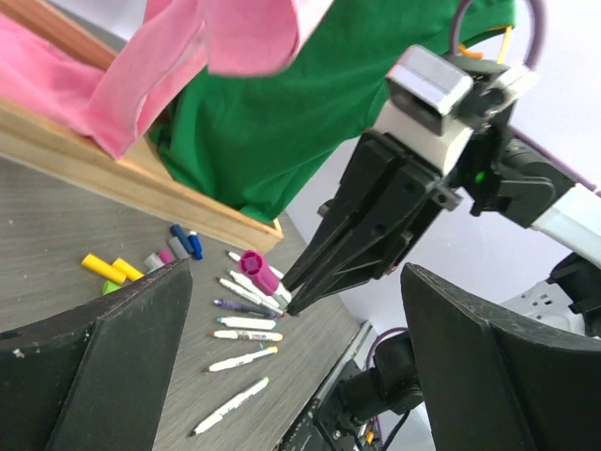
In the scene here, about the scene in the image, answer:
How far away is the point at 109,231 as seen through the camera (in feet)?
1.274

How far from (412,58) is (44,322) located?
0.663 feet

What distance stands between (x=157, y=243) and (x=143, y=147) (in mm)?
166

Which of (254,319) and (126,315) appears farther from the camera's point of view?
(254,319)

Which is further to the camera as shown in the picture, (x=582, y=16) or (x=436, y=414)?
(x=582, y=16)

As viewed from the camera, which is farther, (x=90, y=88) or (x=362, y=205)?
(x=90, y=88)

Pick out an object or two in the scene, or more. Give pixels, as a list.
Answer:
- green cap [110,287]

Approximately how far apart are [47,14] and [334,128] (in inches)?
15.10

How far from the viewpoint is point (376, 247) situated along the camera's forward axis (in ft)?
0.872

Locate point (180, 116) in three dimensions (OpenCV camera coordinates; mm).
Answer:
(-167, -155, 511)

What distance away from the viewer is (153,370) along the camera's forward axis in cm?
11.0

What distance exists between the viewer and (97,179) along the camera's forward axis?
1.285 ft

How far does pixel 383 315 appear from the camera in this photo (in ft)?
2.804

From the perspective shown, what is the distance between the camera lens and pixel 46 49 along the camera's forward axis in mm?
430

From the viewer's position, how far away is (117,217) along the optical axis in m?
0.411

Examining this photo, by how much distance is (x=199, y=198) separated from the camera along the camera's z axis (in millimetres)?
471

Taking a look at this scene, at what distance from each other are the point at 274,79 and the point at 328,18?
10.1 centimetres

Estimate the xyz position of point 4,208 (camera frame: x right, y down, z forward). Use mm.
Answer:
(-253, -16, 310)
